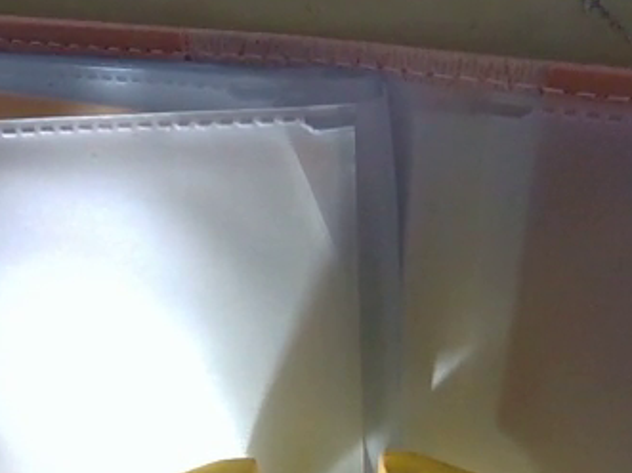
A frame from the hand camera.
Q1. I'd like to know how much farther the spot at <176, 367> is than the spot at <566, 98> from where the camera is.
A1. 2.1 cm

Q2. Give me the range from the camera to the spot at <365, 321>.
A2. 9.2 cm

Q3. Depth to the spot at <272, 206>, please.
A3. 8.6 cm

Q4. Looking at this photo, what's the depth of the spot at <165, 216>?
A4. 9.1 cm

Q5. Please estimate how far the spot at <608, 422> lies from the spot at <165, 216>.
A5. 6.0 cm

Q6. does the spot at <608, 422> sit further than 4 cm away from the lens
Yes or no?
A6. Yes

